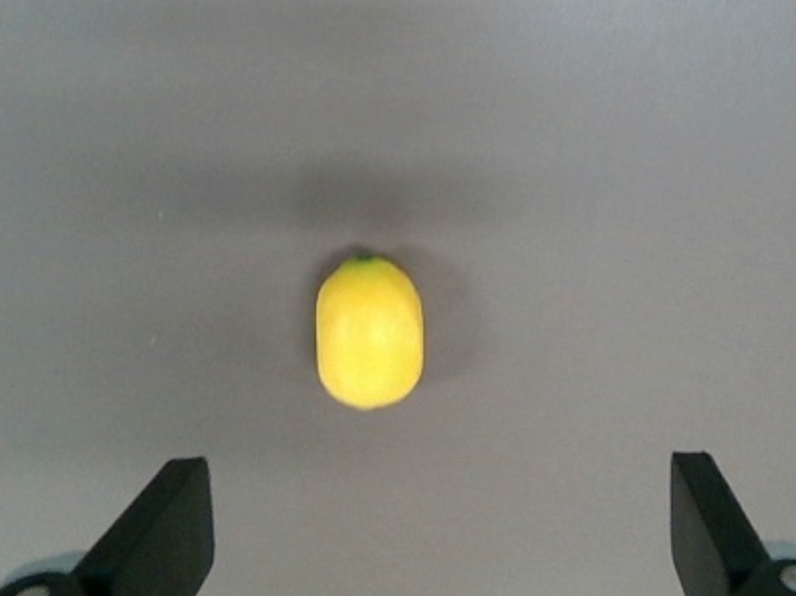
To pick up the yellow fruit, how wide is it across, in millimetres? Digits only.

56

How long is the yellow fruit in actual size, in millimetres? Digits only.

85

